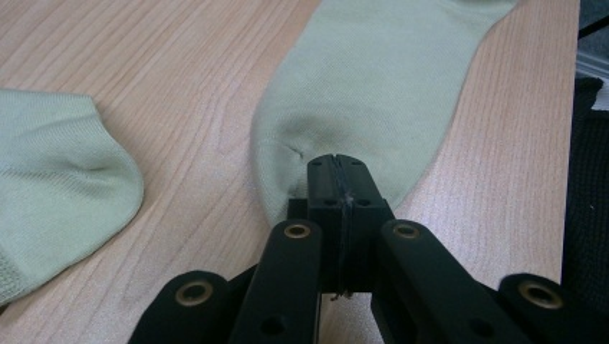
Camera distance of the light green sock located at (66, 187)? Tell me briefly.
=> 11.0 centimeters.
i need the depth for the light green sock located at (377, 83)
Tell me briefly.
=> It's roughly 13.7 centimeters from the lens.
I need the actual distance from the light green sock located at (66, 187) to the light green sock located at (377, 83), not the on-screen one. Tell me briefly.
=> Roughly 12.7 centimeters.
